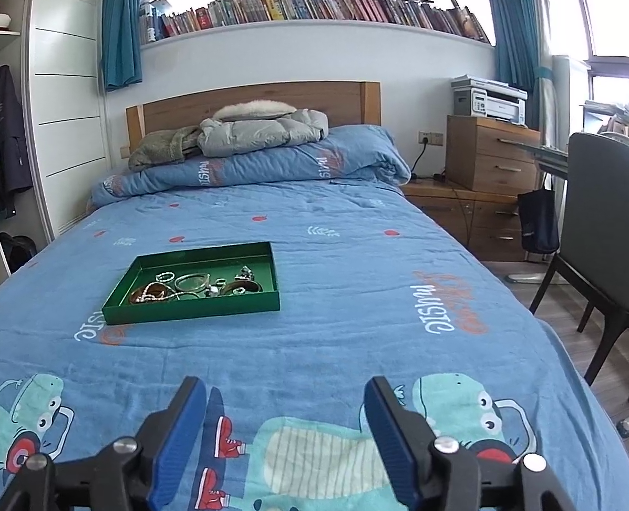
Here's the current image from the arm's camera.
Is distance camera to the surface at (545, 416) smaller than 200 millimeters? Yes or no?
No.

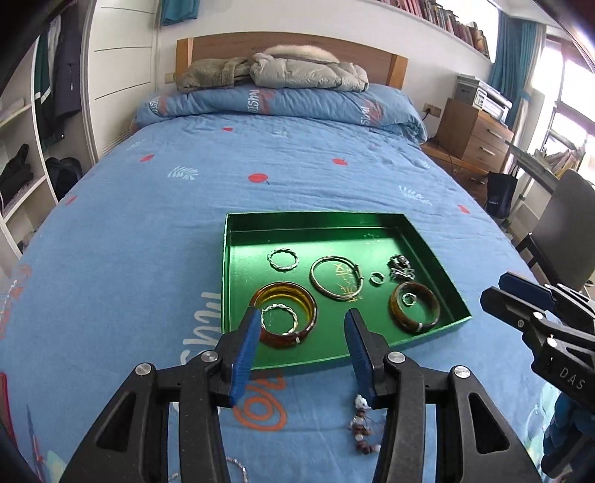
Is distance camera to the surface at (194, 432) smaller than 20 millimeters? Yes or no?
No.

